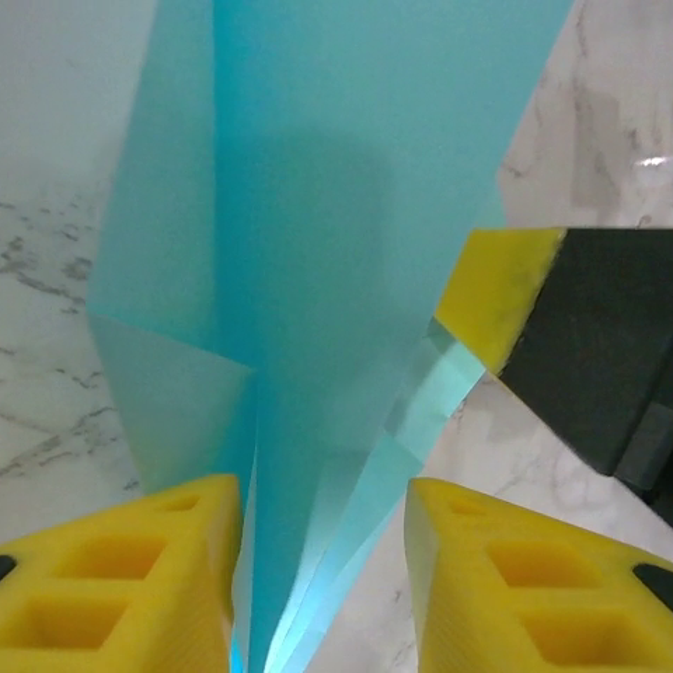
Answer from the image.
gripper aim correction toward the teal-blue paper seen at 316,146	0.002 meters to the left / 0.052 meters up
